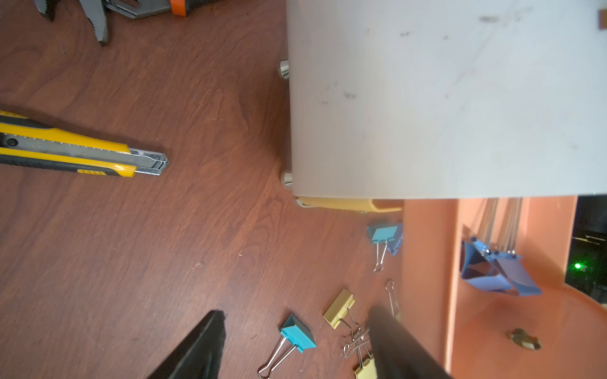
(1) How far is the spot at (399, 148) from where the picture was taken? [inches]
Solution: around 3.9in
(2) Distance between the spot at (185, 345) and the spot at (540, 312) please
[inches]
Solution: around 10.2in
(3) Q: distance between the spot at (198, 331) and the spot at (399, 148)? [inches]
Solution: around 4.3in
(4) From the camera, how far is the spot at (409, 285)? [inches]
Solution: around 4.9in
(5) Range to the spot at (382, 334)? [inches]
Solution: around 3.4in
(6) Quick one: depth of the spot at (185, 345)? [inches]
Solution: around 2.8in
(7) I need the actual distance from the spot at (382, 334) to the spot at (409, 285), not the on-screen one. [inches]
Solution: around 2.0in
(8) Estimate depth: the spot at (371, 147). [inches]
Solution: around 4.2in
